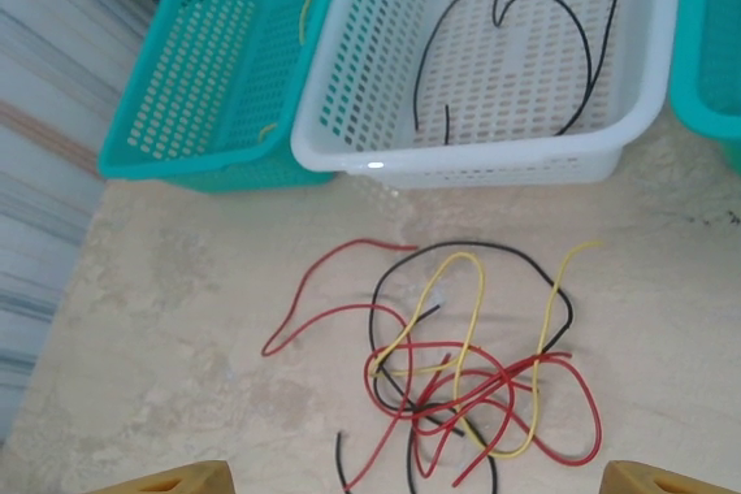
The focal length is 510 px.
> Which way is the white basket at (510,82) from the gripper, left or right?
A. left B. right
B.
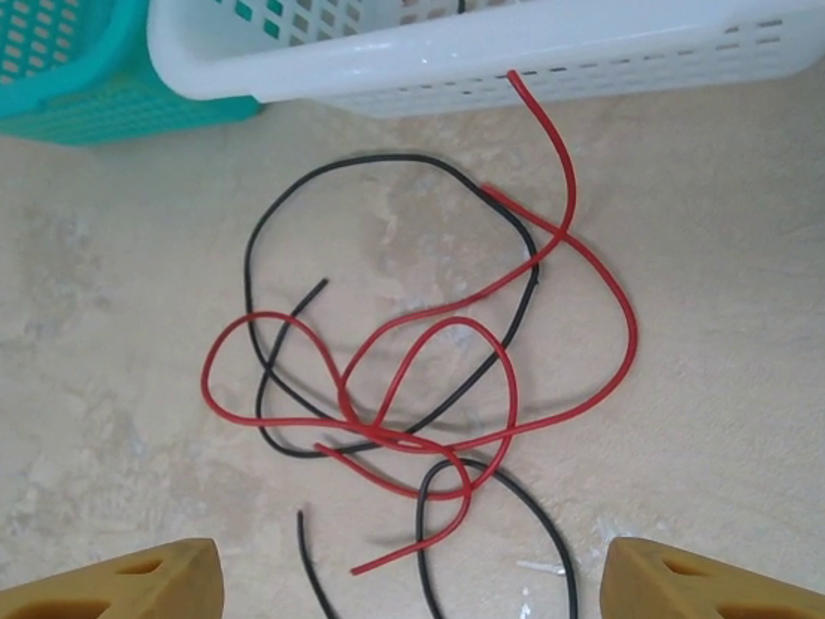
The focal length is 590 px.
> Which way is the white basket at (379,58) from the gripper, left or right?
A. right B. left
B.
